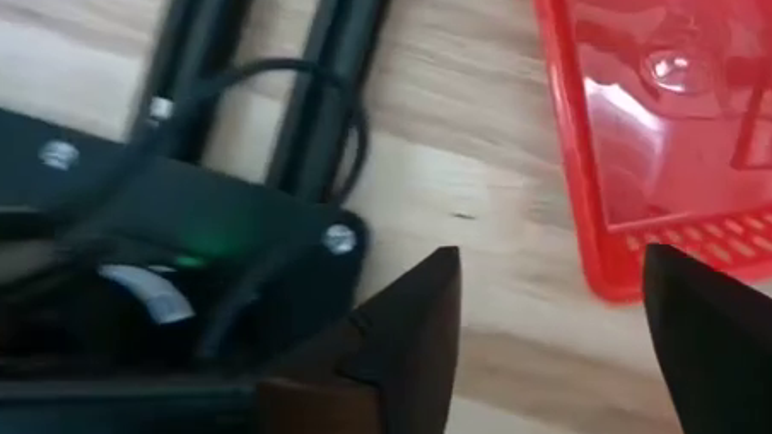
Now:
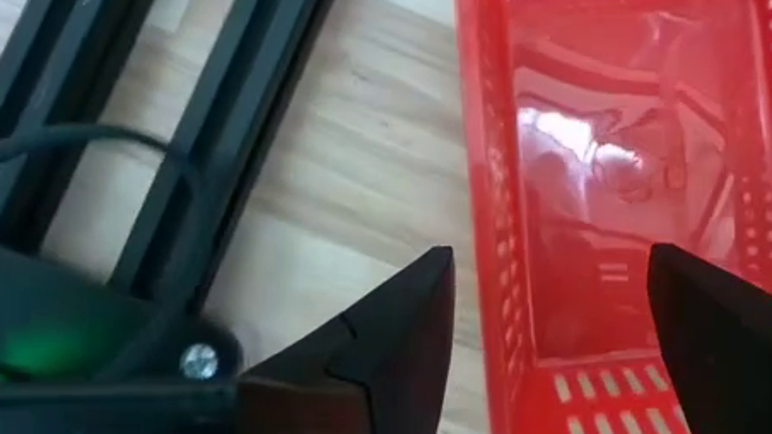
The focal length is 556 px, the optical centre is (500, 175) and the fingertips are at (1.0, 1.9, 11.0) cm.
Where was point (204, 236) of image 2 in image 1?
[330, 139]
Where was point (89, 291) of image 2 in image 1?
[248, 192]
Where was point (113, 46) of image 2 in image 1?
[241, 6]
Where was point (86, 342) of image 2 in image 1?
[252, 232]
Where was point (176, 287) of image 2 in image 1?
[314, 178]
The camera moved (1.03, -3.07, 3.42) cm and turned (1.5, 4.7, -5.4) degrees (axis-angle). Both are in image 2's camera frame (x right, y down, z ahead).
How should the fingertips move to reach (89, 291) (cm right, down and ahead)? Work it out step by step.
In image 1: (248, 192)
Lens distortion: small
With the camera's turn undone = (248, 192) rotated by (-1.5, -4.7, 5.4) degrees = (189, 181)
Disparity in y = 181 - 291 = -110 px
Pixels from centre = 181 - 175 = 6 px
Depth = (focal length * move down - pixels from centre * move ahead) / disparity = (556 * (-3.07) - 6 * 3.42) / (-110) = (-1706.92 - 20.52) / (-110) = -1727.44 / (-110) = 15.7 cm
Right of the camera: about -11.8 cm
Down from the camera: about 3.3 cm
From the fingertips = (right, down, depth) - fingertips = (-11.8, 3.3, 15.7) - (1.0, 1.9, 11.0) = (-12.8, 1.4, 4.7) cm
Between the fingers? no
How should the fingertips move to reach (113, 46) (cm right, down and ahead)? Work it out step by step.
In image 1: (241, 6)
Lens distortion: small
With the camera's turn undone = (241, 6) rotated by (-1.5, -4.7, 5.4) degrees = (203, -11)
Disparity in x = 203 - 113 = 90 px
Pixels from centre = 203 - 500 = -297 px
Depth = (focal length * move right - pixels from centre * move ahead) / disparity = (556 * 1.03 - (-297) * 3.42) / 90 = (572.68 - (-1015.74)) / 90 = 1588.42 / 90 = 17.6 cm
Right of the camera: about -12.4 cm
Down from the camera: about -4.1 cm
From the fingertips = (right, down, depth) - fingertips = (-12.4, -4.1, 17.6) - (1.0, 1.9, 11.0) = (-13.4, -6.0, 6.6) cm
Between the fingers? no
